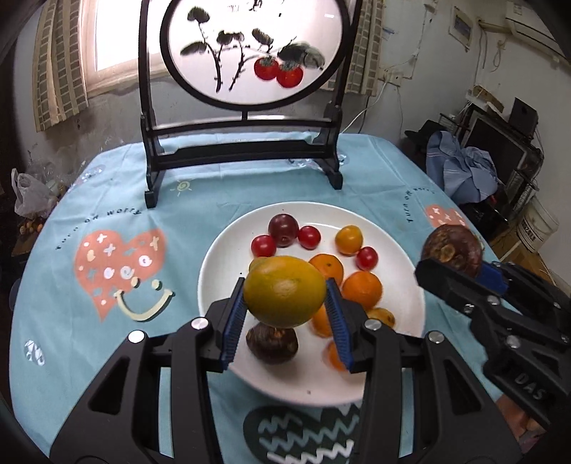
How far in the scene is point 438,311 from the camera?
22.9 centimetres

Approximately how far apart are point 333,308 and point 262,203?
0.262 metres

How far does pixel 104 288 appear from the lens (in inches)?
7.70

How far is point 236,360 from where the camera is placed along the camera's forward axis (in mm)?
159

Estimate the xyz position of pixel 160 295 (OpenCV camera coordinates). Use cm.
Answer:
(-14.4, 8.0, 21.5)

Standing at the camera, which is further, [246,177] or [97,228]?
[246,177]

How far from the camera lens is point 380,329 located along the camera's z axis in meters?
0.072

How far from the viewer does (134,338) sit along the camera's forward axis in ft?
0.199

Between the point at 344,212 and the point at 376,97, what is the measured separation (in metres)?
0.999

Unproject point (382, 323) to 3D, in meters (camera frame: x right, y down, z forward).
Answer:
(0.038, 0.038, 0.074)

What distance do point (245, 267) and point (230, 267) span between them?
0.063ft

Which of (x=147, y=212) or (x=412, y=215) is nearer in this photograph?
(x=147, y=212)

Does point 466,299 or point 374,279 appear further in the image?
point 374,279

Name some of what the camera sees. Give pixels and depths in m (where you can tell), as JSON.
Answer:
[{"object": "table", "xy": [71, 200]}, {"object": "dark plum", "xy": [283, 230], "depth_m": 0.264}, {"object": "white plate", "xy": [221, 285], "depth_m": 0.223}, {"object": "framed persimmon screen", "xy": [249, 53], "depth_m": 0.261}, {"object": "yellow-green citrus fruit", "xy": [283, 291], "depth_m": 0.095}, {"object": "small yellow fruit", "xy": [349, 239], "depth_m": 0.268}]

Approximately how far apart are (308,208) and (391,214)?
0.163 meters

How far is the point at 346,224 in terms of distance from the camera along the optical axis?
308mm

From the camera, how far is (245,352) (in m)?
0.176

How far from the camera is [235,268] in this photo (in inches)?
9.74
